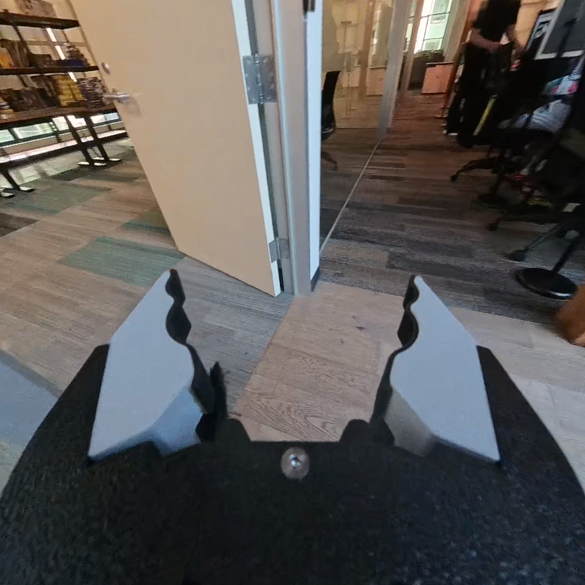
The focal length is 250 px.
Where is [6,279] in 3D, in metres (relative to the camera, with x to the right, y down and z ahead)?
(-1.950, -0.086, 1.672)

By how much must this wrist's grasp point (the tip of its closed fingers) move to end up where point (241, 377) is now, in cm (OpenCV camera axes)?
(-21.5, 37.5, 88.6)

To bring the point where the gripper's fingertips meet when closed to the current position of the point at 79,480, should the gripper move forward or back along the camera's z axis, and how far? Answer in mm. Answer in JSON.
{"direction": "back", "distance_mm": 102}

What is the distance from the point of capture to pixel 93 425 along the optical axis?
59 millimetres

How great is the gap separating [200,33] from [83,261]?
171.3 centimetres

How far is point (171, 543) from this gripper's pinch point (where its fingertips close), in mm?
127

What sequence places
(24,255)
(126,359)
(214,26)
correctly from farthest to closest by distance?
(24,255), (214,26), (126,359)

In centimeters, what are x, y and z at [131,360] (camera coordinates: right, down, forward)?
(-5.0, 2.1, 7.6)

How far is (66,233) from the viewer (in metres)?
2.138

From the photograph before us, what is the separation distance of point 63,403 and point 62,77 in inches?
276.88

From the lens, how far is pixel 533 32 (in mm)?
1888

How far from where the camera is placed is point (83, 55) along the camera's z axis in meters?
4.873

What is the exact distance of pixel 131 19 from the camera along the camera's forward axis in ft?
2.845

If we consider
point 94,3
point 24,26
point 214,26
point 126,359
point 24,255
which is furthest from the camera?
point 24,26

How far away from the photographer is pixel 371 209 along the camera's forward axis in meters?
2.153

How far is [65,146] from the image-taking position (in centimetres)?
459.4

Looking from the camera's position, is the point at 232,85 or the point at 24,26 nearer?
the point at 232,85

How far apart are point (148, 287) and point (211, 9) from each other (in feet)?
4.327

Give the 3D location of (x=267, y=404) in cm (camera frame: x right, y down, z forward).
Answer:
(-9.5, 43.2, 94.7)

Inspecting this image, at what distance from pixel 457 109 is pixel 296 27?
2.829 meters

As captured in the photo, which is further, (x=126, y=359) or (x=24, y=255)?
(x=24, y=255)

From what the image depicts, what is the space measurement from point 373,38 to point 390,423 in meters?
5.487

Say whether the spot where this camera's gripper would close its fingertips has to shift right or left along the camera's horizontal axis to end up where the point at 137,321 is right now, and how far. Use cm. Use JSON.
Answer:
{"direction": "left", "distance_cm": 5.8}

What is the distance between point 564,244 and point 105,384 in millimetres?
2427

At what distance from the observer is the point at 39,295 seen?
1.528 metres

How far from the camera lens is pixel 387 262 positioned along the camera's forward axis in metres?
1.569
